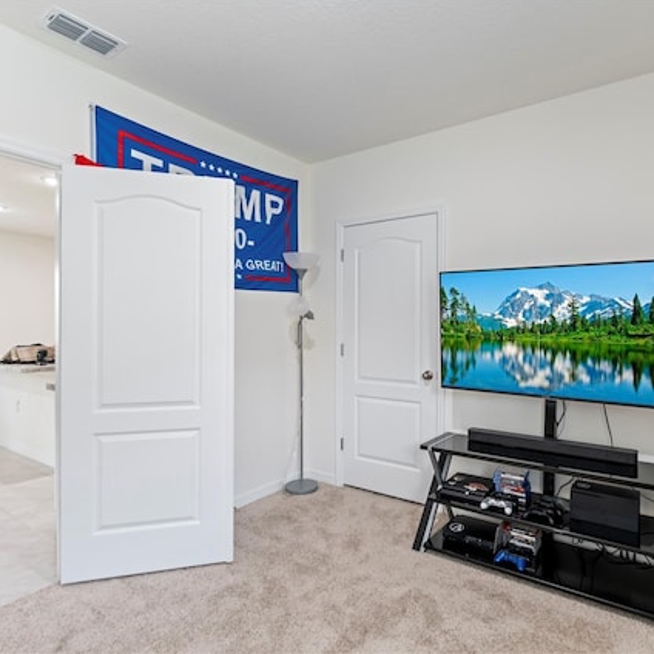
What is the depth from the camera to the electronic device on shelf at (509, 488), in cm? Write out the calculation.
Edge pixels: (518, 472), (518, 508)
Actual size across the line of sight ≈ 19.2 cm
Size in the image = 508 - 472 = 36 px
Focal length ≈ 450 px
Distance from the camera = focal length * actual size / size in the image = 450 * 19.2 / 36 = 240.0 cm
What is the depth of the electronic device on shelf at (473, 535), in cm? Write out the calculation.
Edge pixels: (442, 529), (497, 529)
Actual size across the line of sight ≈ 31.6 cm
Size in the image = 497 - 442 = 55 px
Distance from the camera = focal length * actual size / size in the image = 450 * 31.6 / 55 = 258.5 cm
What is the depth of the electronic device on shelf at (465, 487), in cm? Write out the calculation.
Edge pixels: (442, 483), (491, 493)
Actual size across the line of sight ≈ 28.4 cm
Size in the image = sqrt((491 - 442)^2 + (493 - 483)^2) = 50 px
Distance from the camera = focal length * actual size / size in the image = 450 * 28.4 / 50 = 255.6 cm
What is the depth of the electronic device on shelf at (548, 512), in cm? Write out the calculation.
Edge pixels: (527, 506), (567, 514)
Actual size across the line of sight ≈ 20.6 cm
Size in the image = sqrt((567 - 527)^2 + (514 - 506)^2) = 41 px
Distance from the camera = focal length * actual size / size in the image = 450 * 20.6 / 41 = 226.1 cm
